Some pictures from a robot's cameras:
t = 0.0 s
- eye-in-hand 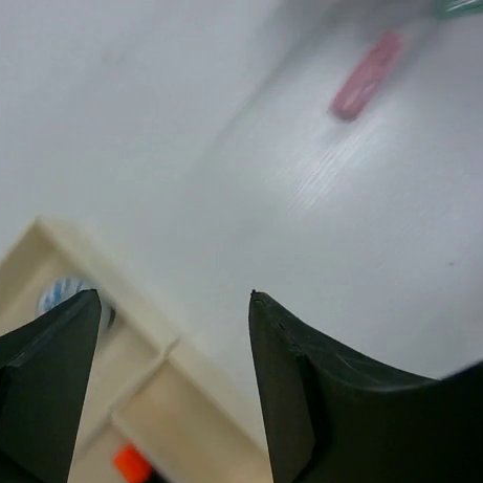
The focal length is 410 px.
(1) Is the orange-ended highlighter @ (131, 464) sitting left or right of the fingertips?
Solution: Left
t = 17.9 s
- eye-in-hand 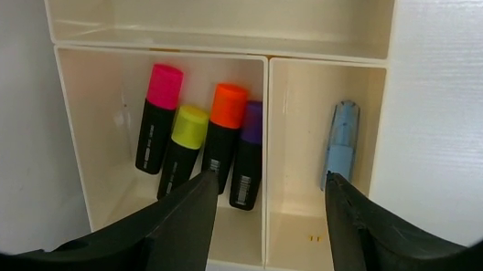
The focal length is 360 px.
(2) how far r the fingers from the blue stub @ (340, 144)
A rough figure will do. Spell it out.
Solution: One hundred fifty-seven millimetres
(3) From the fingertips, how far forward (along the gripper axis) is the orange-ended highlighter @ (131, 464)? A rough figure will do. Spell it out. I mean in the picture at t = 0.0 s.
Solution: Sixteen millimetres
